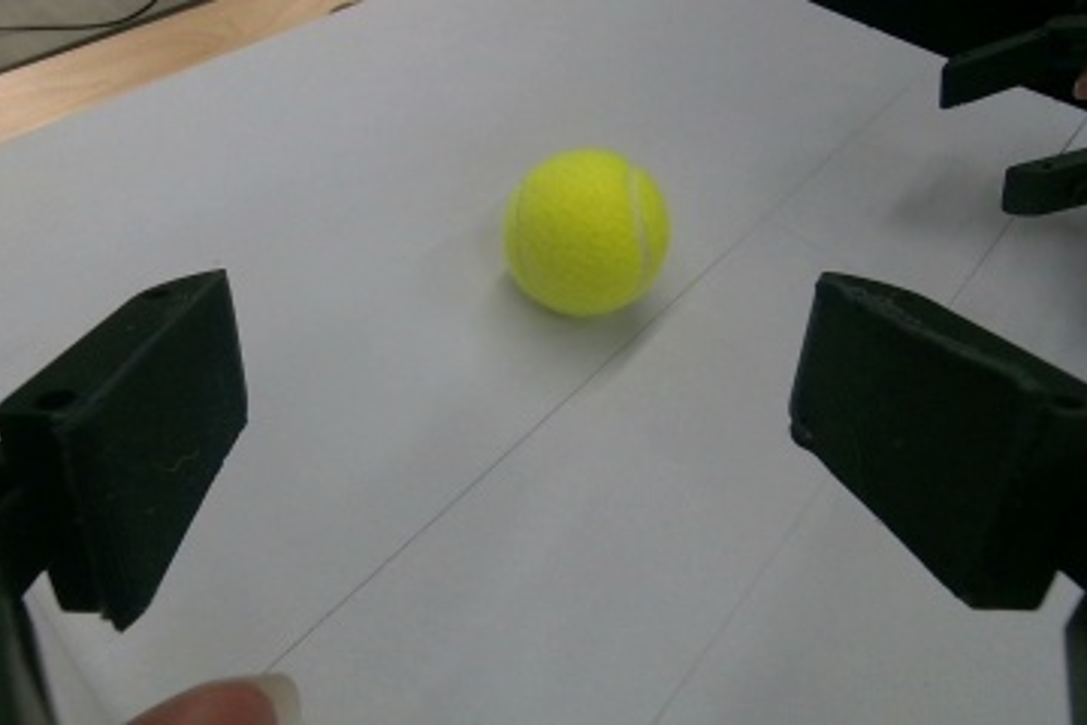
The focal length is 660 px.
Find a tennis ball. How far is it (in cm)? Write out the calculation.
Position in the image: (587, 219)
Opposite edges: (587, 149), (587, 315)
Apparent span = 315 − 149 = 166 px
Real span ≈ 6.4 cm
Distance from the camera = focal length × real span / apparent span = 660 × 6.4 / 166 = 25.4 cm
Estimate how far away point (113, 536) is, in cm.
6.9
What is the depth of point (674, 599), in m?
0.217
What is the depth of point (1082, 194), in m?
0.261
